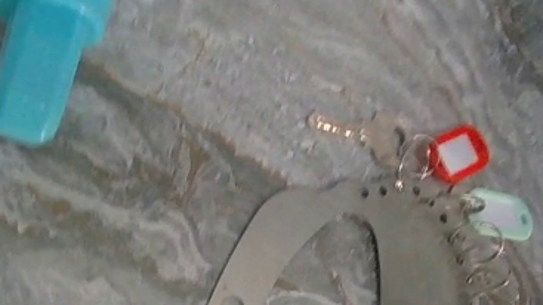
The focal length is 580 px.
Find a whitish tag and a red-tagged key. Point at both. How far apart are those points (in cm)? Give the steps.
Whitish tag: pixel (503, 216), depth ≈ 27.6 cm
Red-tagged key: pixel (456, 153), depth ≈ 26.6 cm
Difference across the image ≈ 3.9 cm
Depth difference = 27.6 − 26.6 = 1.0 cm
Straight-line distance = √(difference across the image² + depth difference²) = √(3.9² + 1.0²) = 4.0 cm
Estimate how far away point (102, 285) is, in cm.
17.7
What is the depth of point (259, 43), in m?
0.23
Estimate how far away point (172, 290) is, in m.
0.19
